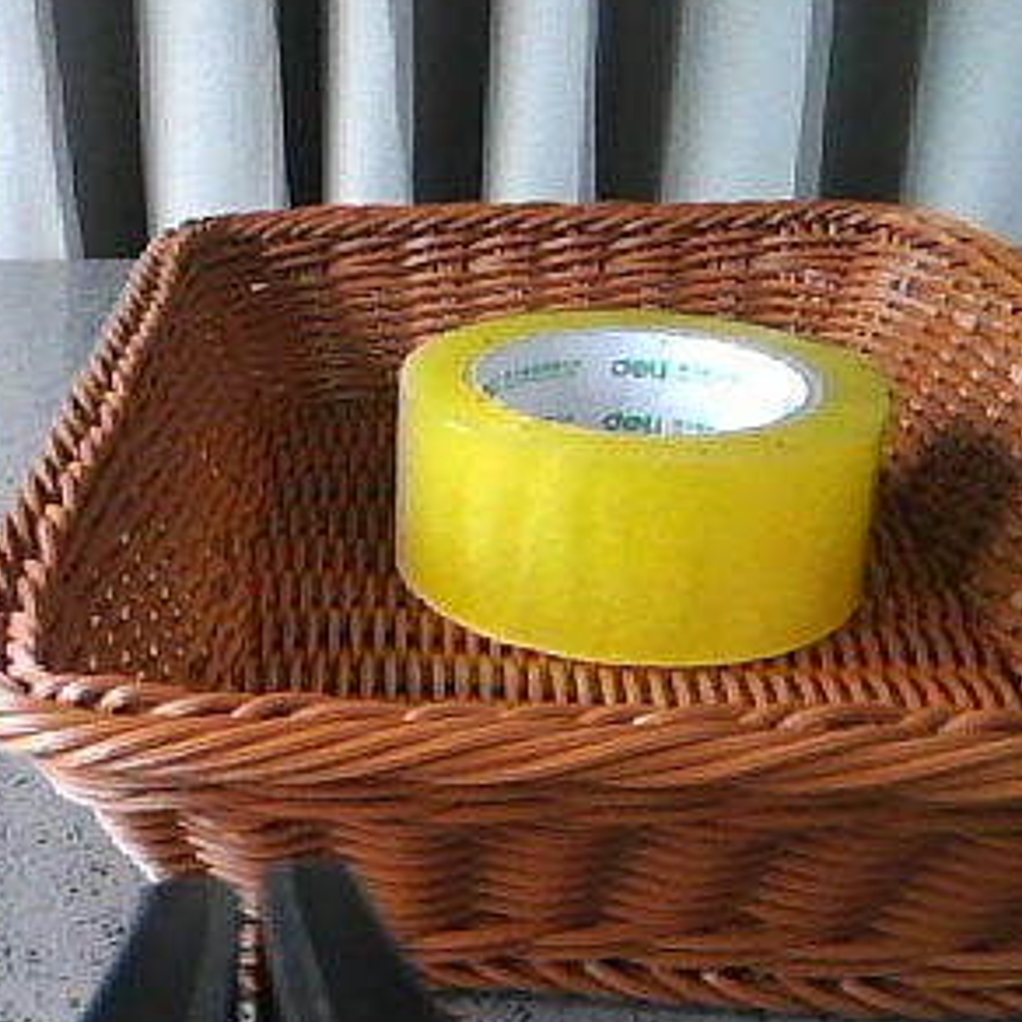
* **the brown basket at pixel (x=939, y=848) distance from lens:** 0.256 m
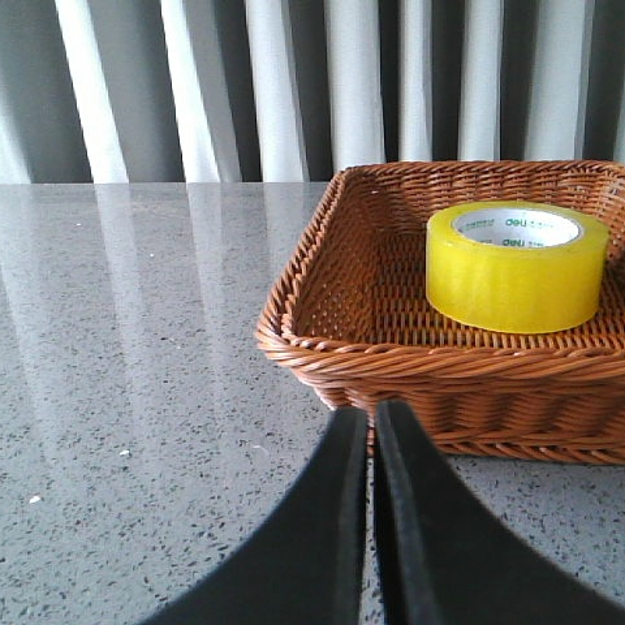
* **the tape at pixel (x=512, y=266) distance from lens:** 0.365 m
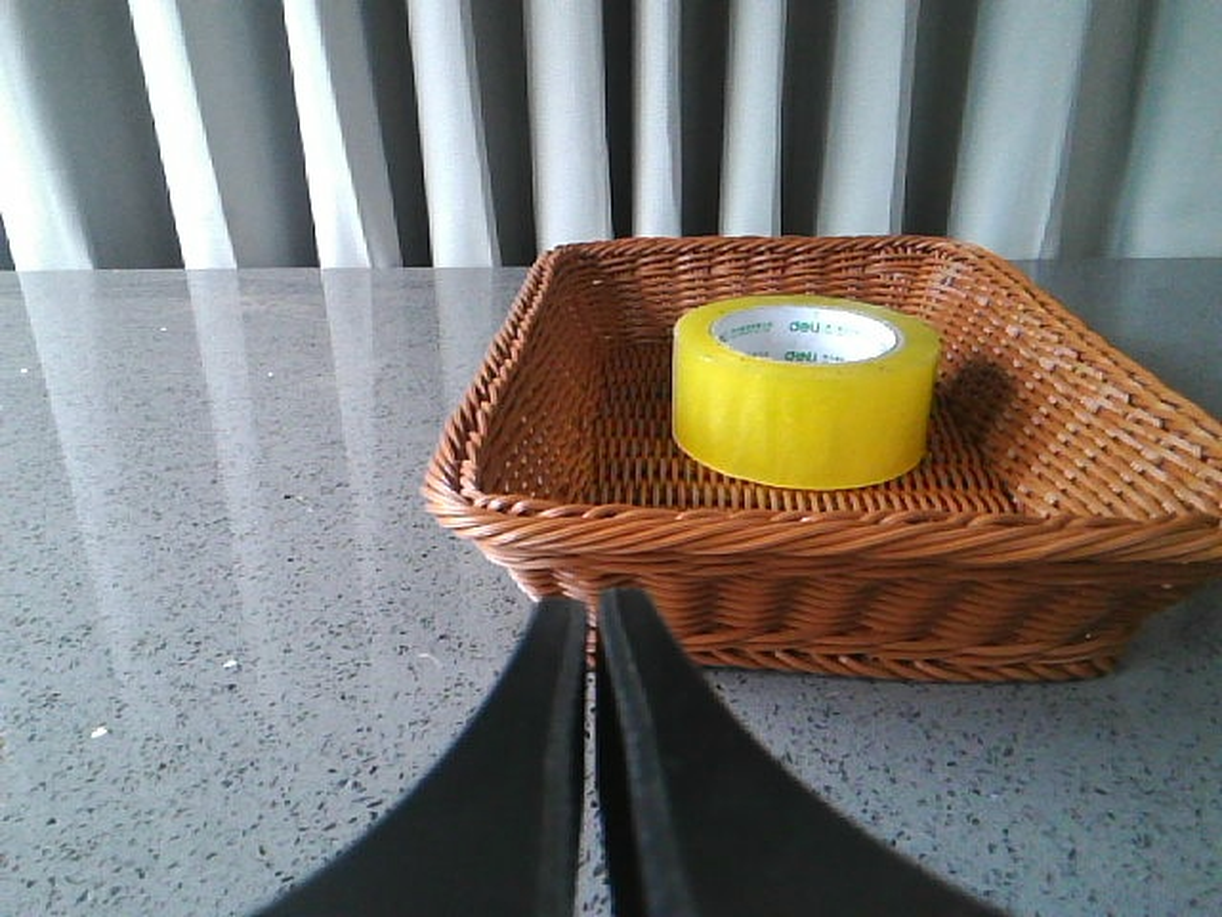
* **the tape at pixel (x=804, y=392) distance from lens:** 0.365 m
